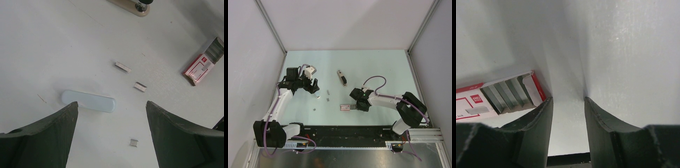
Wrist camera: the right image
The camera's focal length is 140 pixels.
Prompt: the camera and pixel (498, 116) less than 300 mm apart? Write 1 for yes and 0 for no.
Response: 1

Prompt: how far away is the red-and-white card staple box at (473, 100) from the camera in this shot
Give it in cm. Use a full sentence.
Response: The range from the camera to the red-and-white card staple box at (473, 100) is 14.8 cm.

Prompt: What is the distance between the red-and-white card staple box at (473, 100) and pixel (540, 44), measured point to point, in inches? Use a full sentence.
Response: The distance of the red-and-white card staple box at (473, 100) from pixel (540, 44) is about 3.9 in.

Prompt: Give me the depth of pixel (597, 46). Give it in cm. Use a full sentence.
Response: From the viewpoint of this photo, pixel (597, 46) is 11.8 cm away.

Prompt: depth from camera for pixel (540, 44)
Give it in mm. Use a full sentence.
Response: The depth of pixel (540, 44) is 119 mm.

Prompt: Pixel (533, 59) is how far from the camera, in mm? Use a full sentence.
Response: From the viewpoint of this photo, pixel (533, 59) is 127 mm away.

